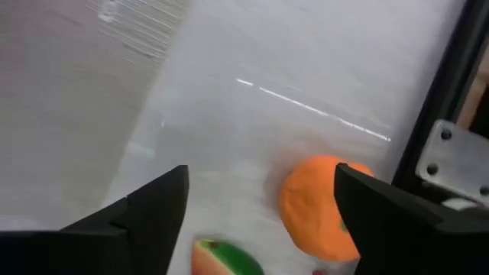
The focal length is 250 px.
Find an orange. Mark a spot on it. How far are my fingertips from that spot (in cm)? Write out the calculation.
Where the fingertips would meet: at (267, 177), depth ≈ 10.9 cm
Orange: at (321, 206), depth ≈ 16.1 cm
Ahead = object depth − fingertip depth = 16.1 − 10.9 = 5.2 cm
Right of the fingertips ≈ 4.0 cm
Down from the fingertips ≈ 2.8 cm
Total distance = √(ahead² + right² + down²) = √(5.2² + 4.0² + 2.8²) = 7.1 cm
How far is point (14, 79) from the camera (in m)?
0.188
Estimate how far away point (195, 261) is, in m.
0.187
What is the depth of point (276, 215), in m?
0.207
